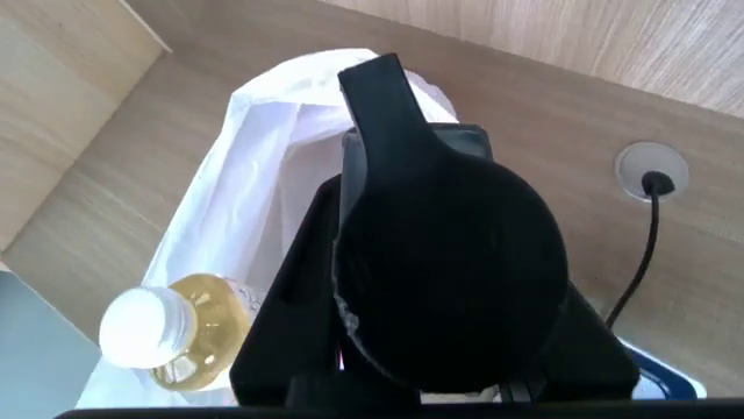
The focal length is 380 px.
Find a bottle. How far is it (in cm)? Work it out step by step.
Position in the image: (174, 327)
Edge pixels: (155, 380), (194, 275)
Size in the image = √((194 − 155)² + (380 − 275)²) = 112 px
Real size ≈ 6.1 cm
Distance = focal length × real size / size in the image = 380 × 6.1 / 112 = 20.7 cm
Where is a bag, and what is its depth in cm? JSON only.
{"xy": [272, 157], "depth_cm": 32.7}
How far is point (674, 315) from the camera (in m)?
0.295
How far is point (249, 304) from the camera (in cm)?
24.9
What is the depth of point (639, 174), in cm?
34.0
